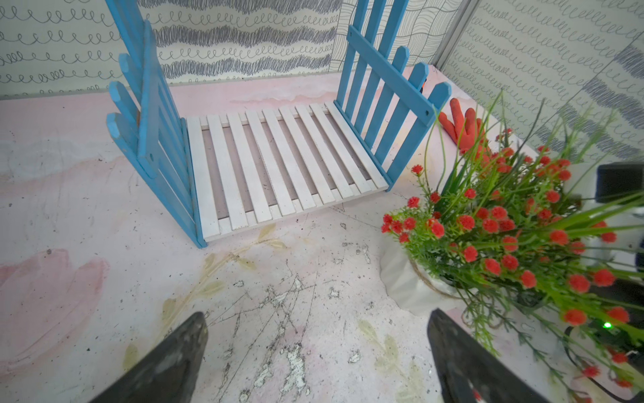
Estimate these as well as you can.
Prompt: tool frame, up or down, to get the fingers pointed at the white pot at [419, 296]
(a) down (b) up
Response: (a) down

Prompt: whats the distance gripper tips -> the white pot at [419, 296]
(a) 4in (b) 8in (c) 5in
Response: (b) 8in

